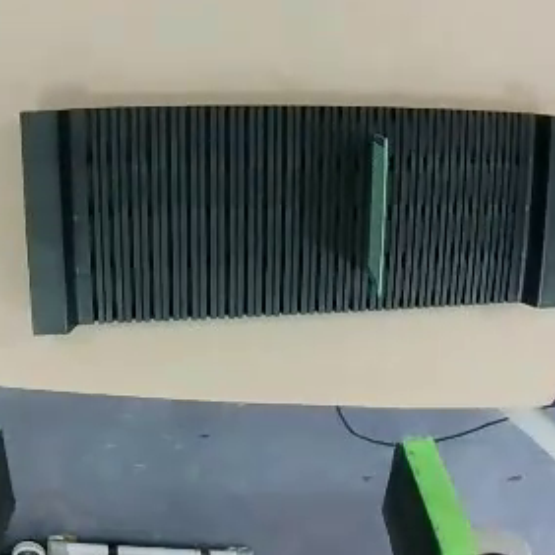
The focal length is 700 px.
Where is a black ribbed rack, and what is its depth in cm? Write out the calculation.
Location: (211, 211)
Opposite edges: (297, 107), (308, 311)
Size in the image = √((308 - 297)² + (311 - 107)²) = 204 px
Actual size ≈ 17.5 cm
Depth = focal length × actual size / size in the image = 700 × 17.5 / 204 = 60.0 cm
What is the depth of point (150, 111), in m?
0.548
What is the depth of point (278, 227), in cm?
58.4
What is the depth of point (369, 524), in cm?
178.0
